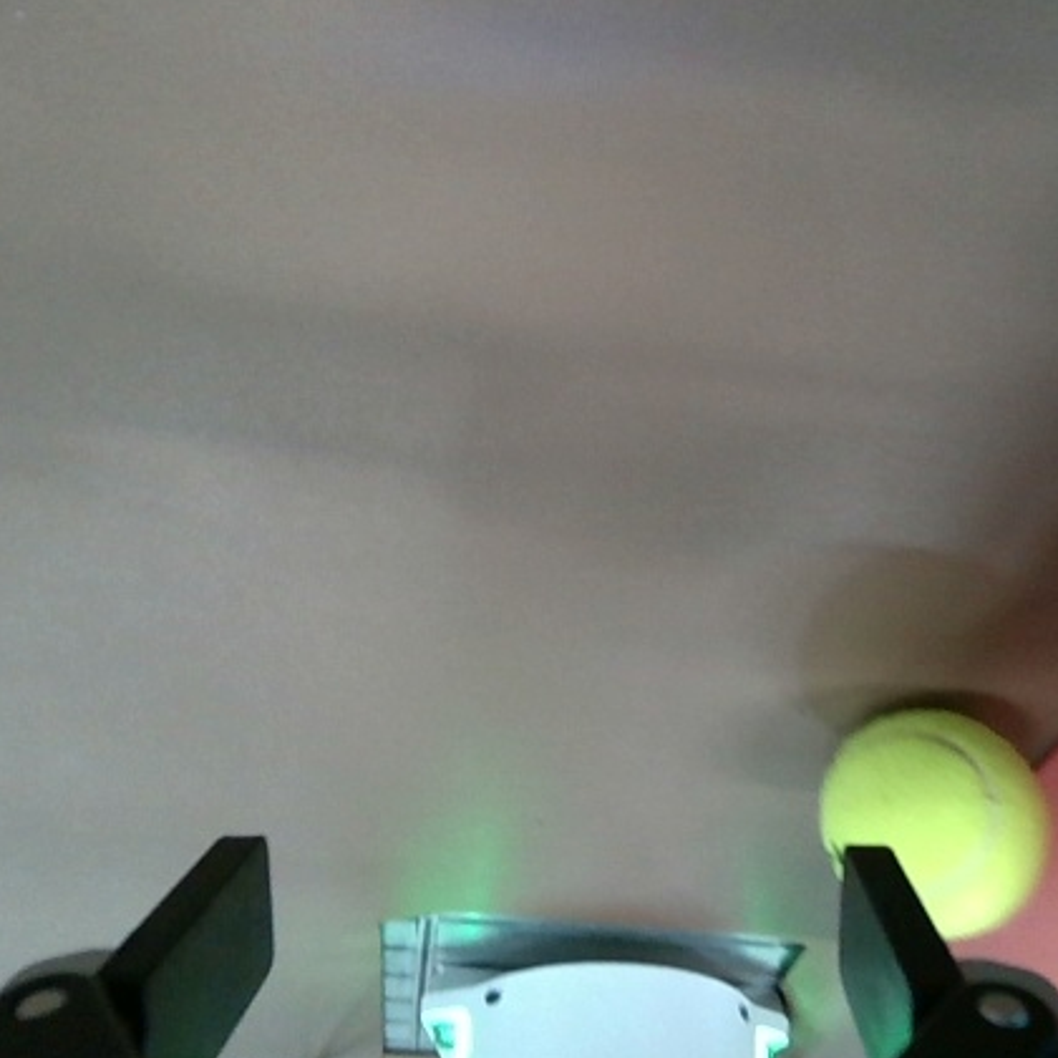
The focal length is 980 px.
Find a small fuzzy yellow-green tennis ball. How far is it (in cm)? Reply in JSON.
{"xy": [938, 819], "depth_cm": 27.7}
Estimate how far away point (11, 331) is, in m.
0.20
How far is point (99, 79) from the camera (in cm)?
16.2
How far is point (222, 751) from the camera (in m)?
0.32
